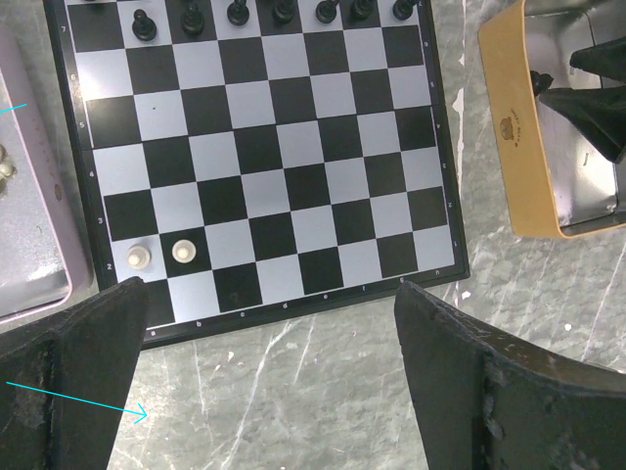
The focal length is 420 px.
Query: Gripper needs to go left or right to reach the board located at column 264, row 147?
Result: left
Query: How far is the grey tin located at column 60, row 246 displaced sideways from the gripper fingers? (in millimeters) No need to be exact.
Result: left: 130
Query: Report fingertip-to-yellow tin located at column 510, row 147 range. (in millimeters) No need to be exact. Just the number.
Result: 293
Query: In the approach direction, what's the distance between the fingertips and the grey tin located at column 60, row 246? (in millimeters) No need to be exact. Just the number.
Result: 72
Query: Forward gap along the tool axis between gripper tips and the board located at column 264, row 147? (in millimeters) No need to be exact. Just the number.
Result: 164
